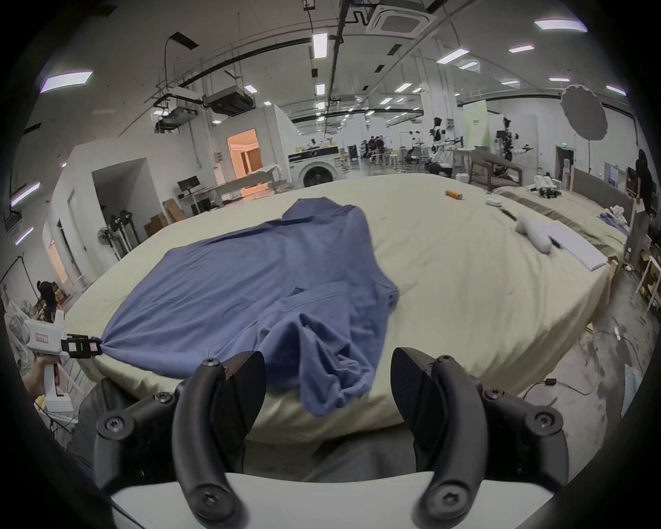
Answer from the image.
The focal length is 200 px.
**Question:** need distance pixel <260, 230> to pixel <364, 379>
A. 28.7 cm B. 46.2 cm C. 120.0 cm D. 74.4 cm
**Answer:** B

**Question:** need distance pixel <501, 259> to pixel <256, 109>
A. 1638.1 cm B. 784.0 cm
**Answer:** B

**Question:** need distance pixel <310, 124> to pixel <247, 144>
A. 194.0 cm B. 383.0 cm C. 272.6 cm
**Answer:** C

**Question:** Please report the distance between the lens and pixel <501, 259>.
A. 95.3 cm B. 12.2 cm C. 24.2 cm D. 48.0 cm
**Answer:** C

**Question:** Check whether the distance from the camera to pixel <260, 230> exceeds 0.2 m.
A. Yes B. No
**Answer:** A

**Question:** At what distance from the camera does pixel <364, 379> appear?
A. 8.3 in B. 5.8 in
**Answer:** B

